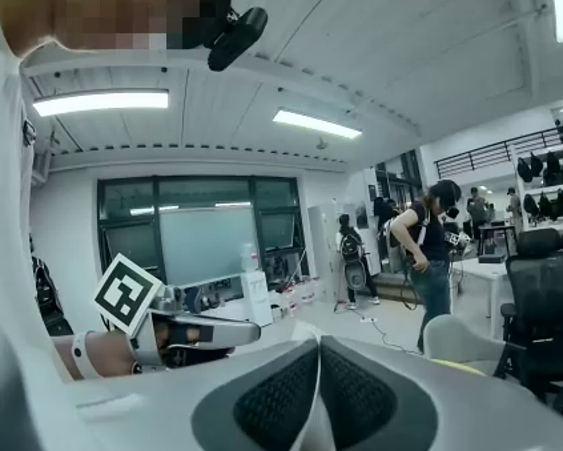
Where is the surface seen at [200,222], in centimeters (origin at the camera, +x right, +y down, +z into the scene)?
(-138.1, -5.3, 340.7)

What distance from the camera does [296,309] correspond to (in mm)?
3283

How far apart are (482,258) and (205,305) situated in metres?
3.755

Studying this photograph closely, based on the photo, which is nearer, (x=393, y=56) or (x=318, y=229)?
(x=393, y=56)

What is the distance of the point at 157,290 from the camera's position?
199mm

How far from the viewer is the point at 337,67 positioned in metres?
1.670

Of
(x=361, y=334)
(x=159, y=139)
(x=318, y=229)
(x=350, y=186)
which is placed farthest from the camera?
(x=350, y=186)

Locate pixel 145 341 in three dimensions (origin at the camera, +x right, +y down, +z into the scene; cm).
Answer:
(-13.7, 10.9, 16.7)

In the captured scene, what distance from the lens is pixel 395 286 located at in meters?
3.149

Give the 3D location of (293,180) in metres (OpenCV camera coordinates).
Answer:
(0.240, -0.964, 4.252)

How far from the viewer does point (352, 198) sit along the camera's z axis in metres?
4.496

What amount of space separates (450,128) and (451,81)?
1.394m

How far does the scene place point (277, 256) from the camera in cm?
390.5

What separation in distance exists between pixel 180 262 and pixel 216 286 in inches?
27.97

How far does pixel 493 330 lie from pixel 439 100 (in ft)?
9.329

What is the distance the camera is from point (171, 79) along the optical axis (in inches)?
63.56

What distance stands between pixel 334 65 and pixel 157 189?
10.124 feet

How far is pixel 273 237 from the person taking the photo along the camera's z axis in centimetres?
395.4

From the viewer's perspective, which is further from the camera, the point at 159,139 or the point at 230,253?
the point at 230,253

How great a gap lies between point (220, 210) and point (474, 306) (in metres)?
4.143

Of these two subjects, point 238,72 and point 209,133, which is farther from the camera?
point 209,133

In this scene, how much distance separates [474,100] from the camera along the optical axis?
1794 mm

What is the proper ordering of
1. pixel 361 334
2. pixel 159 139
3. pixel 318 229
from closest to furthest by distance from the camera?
pixel 361 334, pixel 159 139, pixel 318 229
